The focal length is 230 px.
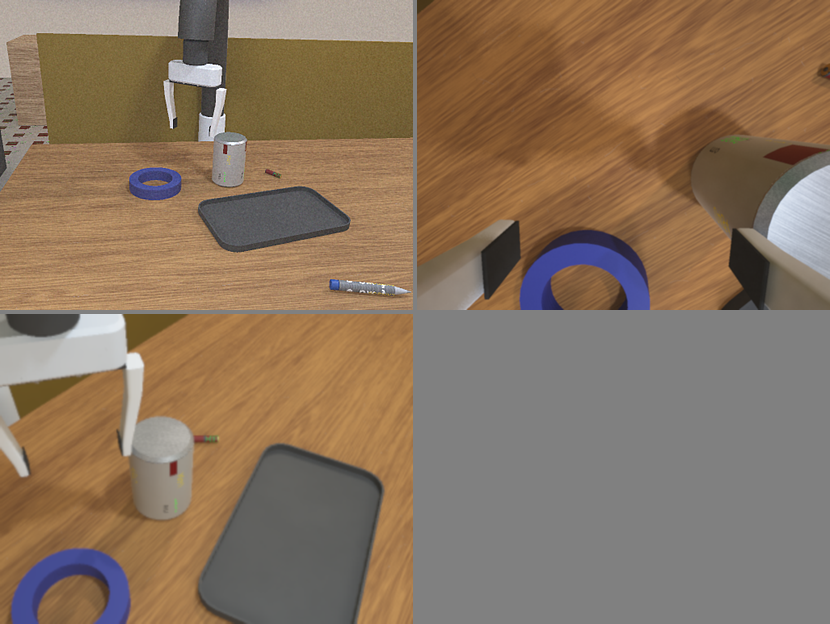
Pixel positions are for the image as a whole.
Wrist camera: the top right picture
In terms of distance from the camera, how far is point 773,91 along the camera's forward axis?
0.191 m

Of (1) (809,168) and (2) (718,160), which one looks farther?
(2) (718,160)

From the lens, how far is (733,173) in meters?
0.128

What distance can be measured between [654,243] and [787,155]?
5.70 inches

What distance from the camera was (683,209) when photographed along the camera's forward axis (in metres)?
0.208

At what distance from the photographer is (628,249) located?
208mm

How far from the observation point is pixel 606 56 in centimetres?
19.1

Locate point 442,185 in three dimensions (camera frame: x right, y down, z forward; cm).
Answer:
(-16.9, 2.9, 21.2)

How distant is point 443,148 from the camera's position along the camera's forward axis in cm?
20.7

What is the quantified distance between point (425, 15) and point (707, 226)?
0.305 meters

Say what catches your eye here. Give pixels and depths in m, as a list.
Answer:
- can (769, 192): 0.095 m

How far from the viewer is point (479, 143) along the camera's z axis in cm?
20.5

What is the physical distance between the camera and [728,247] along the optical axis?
0.695ft

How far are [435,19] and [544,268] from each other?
229 millimetres

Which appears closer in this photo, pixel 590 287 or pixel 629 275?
pixel 629 275

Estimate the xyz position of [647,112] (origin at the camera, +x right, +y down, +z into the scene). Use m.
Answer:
(0.021, -0.037, 0.196)

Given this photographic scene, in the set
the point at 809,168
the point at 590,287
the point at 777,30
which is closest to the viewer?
the point at 809,168

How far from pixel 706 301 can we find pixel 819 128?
0.187m
